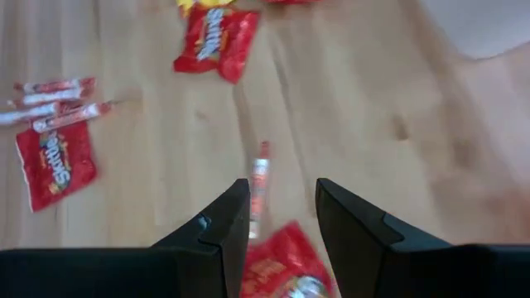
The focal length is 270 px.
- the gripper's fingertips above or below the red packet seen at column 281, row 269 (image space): above
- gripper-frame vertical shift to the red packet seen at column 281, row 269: 9.7 centimetres down
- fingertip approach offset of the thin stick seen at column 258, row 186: 9.9 centimetres
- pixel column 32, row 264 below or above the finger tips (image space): below
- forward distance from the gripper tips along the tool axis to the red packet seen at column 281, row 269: 5.7 centimetres
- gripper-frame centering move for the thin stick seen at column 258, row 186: 1.5 centimetres to the left / 5.1 centimetres down
